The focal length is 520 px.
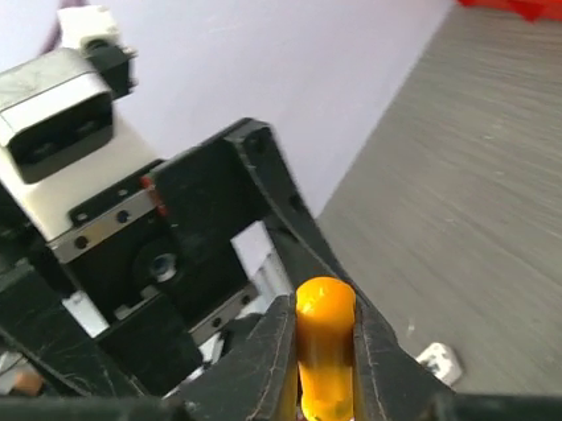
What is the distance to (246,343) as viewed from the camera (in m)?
0.104

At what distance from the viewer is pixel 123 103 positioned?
762mm

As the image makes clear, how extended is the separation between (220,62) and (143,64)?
0.343 ft

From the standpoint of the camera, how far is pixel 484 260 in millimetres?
488

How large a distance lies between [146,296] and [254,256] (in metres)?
0.672

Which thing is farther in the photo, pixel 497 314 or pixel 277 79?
pixel 277 79

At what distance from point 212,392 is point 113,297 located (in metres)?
0.177

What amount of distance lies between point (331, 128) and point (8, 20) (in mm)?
455

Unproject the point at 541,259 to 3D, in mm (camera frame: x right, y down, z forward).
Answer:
(229, 42, 432)

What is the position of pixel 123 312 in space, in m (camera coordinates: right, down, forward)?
(-0.072, 0.047, 0.244)

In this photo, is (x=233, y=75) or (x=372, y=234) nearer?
(x=372, y=234)

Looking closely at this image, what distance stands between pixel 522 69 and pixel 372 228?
26.2 centimetres

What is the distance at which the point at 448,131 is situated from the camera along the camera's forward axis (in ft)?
2.049

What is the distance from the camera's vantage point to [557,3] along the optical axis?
0.450m

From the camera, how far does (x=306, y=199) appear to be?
88.5 centimetres

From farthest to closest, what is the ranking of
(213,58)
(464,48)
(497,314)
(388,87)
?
(388,87), (213,58), (464,48), (497,314)

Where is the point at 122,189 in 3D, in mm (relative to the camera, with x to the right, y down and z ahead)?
(-69, -9, 236)

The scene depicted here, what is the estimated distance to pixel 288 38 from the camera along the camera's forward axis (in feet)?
2.556

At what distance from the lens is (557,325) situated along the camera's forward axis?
15.46 inches

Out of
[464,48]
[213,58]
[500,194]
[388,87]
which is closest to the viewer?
[500,194]

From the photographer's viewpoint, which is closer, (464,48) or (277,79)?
(464,48)

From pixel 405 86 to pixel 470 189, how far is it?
0.265 m

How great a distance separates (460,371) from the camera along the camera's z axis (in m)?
0.453
